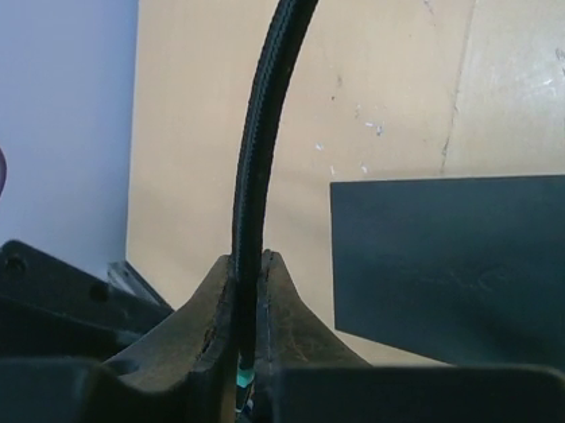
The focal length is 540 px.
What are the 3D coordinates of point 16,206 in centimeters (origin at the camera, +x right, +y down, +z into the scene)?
(-36.2, -0.7, 71.5)

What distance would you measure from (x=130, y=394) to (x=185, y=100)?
56.8cm

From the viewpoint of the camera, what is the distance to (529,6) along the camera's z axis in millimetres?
260

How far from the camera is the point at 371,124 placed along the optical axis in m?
0.355

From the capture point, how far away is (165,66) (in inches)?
24.52

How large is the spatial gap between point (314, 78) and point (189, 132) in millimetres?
220

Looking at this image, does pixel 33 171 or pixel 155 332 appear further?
pixel 33 171

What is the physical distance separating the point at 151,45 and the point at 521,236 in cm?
53.8

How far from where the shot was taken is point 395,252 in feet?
1.020

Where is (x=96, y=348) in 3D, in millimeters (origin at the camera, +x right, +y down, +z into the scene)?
(-72, 53, 206)

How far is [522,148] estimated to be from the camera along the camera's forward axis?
0.270 metres

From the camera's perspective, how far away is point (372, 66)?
0.350 metres

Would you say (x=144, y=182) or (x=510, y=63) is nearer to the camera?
(x=510, y=63)

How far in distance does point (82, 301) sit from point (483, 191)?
0.621ft

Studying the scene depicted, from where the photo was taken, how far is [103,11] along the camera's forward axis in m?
0.692

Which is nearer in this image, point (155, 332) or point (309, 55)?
point (155, 332)

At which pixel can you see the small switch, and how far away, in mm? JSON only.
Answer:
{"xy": [465, 257], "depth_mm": 272}

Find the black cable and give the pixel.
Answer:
(282, 55)

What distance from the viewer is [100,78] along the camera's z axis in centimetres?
71.8
